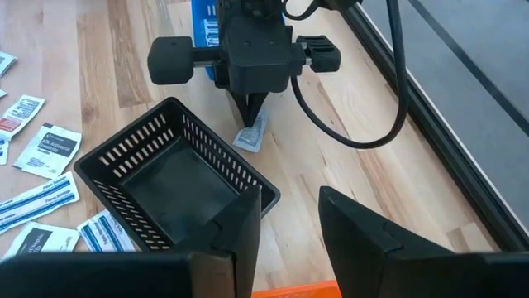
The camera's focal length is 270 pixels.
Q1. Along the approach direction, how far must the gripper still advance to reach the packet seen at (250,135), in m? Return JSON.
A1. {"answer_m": 0.213}

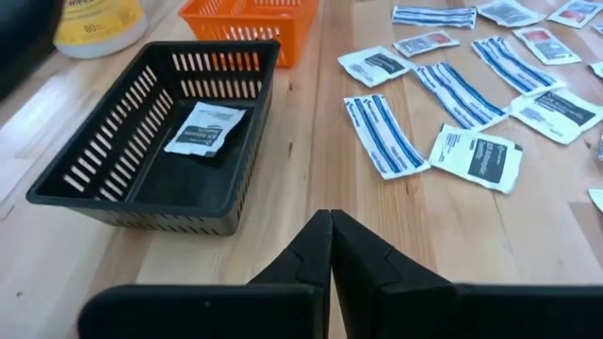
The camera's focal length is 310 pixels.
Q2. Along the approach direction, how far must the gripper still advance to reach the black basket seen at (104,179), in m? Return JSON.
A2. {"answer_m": 0.090}

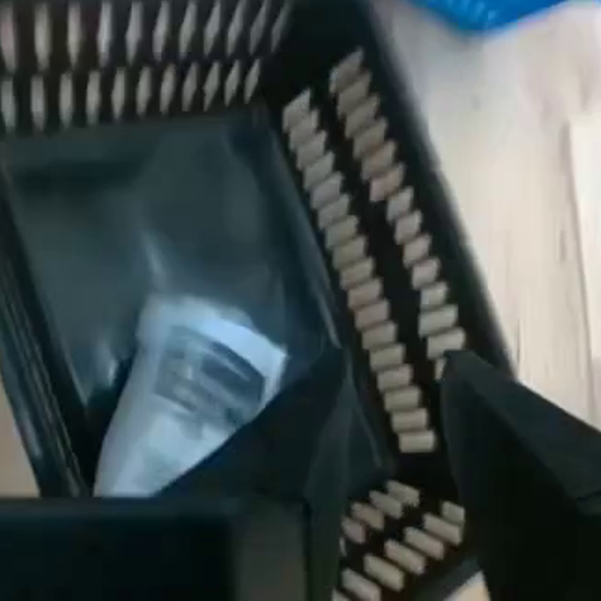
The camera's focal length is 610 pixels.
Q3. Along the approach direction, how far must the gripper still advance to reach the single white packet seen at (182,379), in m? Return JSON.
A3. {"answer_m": 0.047}

